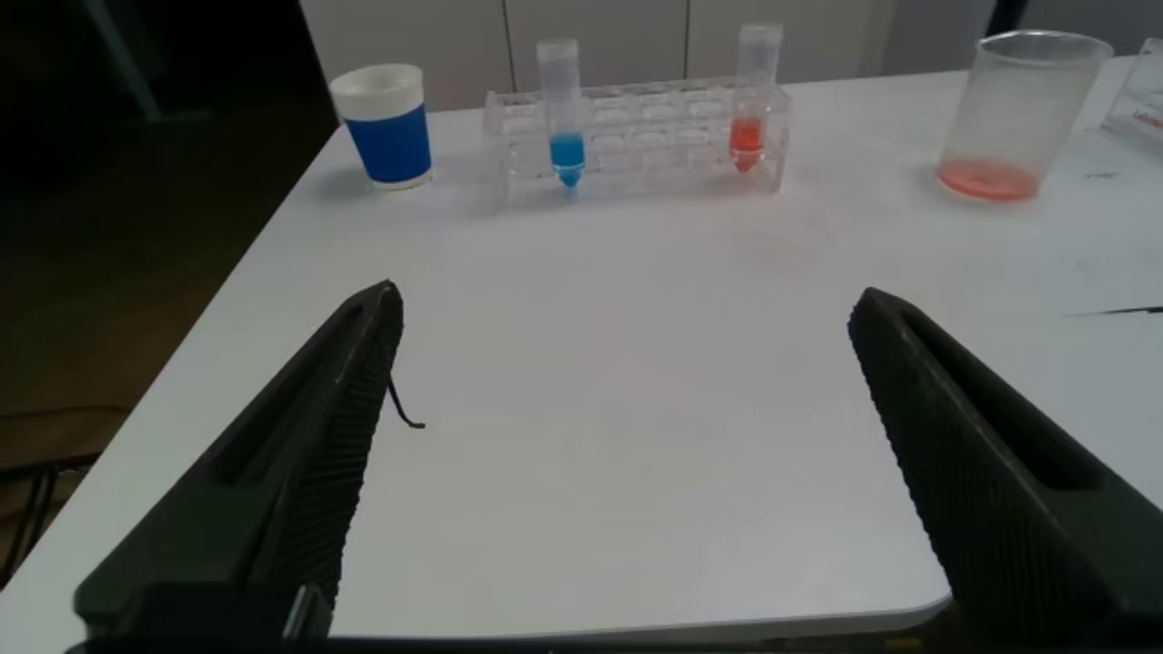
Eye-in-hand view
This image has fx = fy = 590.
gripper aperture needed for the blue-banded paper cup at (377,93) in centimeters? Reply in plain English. My estimate is 6.4 centimetres.
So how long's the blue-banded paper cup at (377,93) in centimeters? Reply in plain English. That's around 10.7 centimetres.
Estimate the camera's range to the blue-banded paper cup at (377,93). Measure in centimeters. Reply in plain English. I'd estimate 46.7 centimetres.
